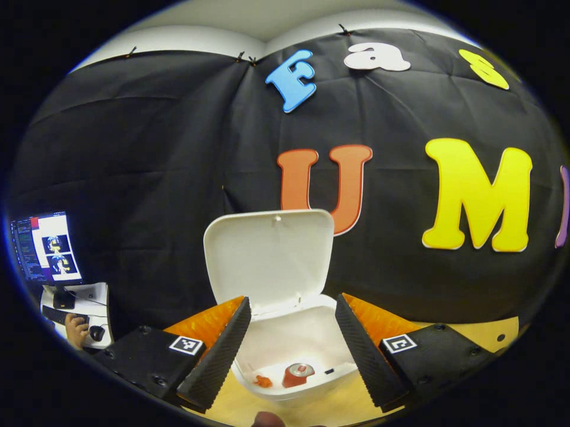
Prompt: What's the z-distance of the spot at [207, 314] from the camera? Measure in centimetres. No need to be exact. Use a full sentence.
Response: Along the camera's viewing axis, the spot at [207, 314] is 10 centimetres out.

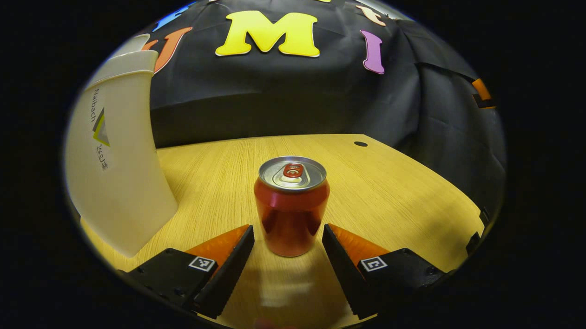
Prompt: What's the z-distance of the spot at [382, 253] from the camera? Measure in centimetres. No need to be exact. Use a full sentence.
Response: Along the camera's viewing axis, the spot at [382, 253] is 8 centimetres out.

